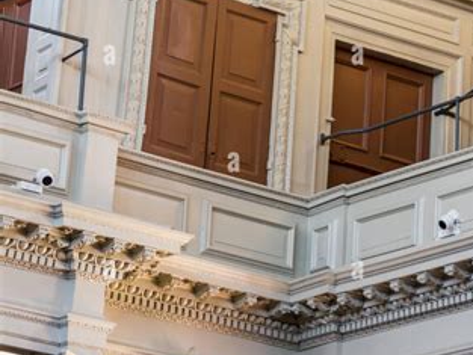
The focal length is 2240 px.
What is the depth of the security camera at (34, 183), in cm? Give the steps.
Edge pixels: (18, 189), (50, 172)
Physical size ≈ 22.3 cm
Size in pixels = √((50 - 18)² + (189 - 172)²) = 36 px
Depth = focal length × physical size / size in pixels = 2240 × 22.3 / 36 = 1387.6 cm
